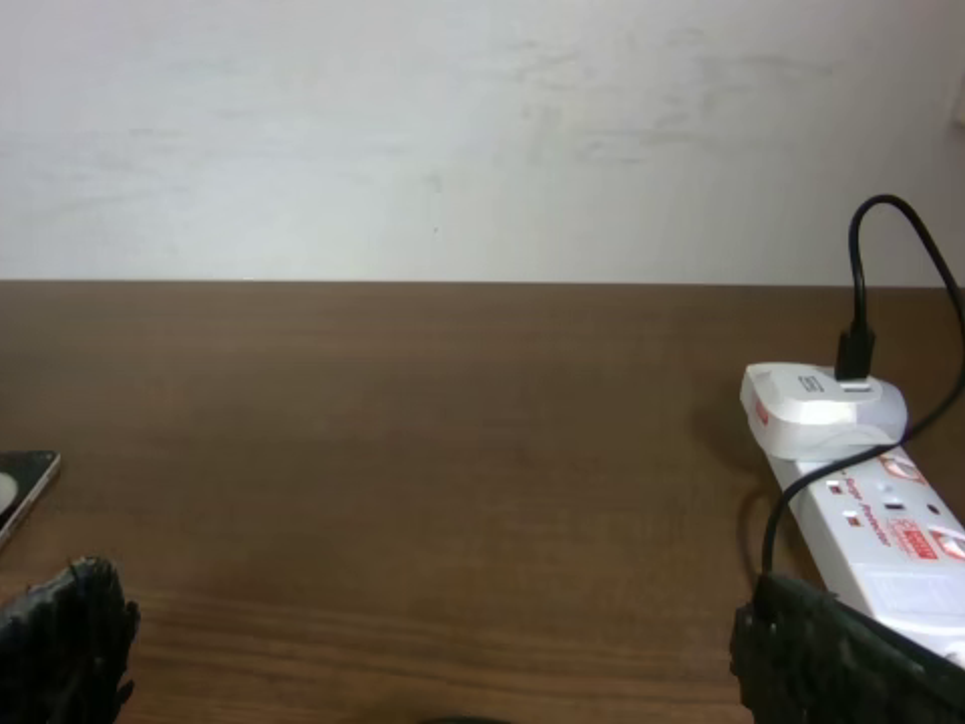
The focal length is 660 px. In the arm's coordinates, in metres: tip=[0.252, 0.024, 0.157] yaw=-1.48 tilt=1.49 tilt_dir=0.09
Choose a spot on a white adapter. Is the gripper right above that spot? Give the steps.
White adapter: pixel (903, 566)
Where the gripper would land: below the image
Gap right in the image ≈ 0.189 m
Gap up in the image ≈ 0.131 m
Image right, in the arm's axes = (cos(yaw), sin(yaw)) = (cos(-1.48), sin(-1.48)) = (0.091, -0.996)
Image up, in the arm's axes = (-sin(yaw), cos(yaw)) = (0.996, 0.091)
Move = gap right × image right + gap up × image up = 0.189 × (0.091, -0.996) + 0.131 × (0.996, 0.091) = (0.148, -0.176) m
New position = tip + move = (0.252, 0.024) + (0.148, -0.176) = (0.400, -0.152) m
Length of the move = √(0.148² + (-0.176)²) = 0.230 m
Lined up (within 0.02 m)? 0.230 ≥ 0.02, so no
